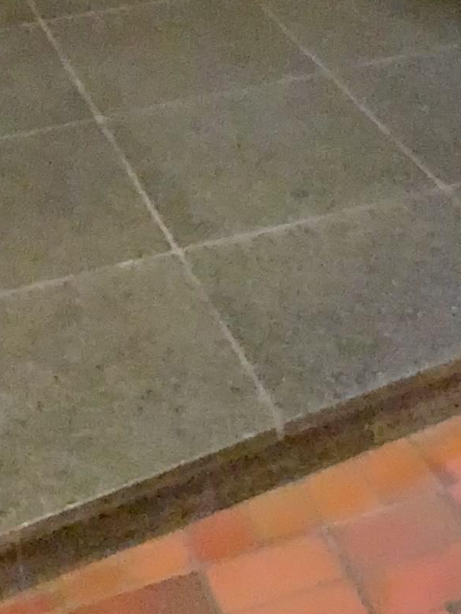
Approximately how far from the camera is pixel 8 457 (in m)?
1.87

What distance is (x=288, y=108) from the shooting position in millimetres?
2740

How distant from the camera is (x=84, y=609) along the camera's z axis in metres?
1.83

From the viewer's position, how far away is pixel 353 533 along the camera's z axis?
1.92m

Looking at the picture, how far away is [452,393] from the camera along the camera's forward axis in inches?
81.4

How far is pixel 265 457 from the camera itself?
1.95 m

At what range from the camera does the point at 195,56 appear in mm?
2992

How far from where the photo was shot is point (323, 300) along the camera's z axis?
214cm

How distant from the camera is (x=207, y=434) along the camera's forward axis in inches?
74.8

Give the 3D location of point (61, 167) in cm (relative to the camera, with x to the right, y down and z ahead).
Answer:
(-35, -29, 259)
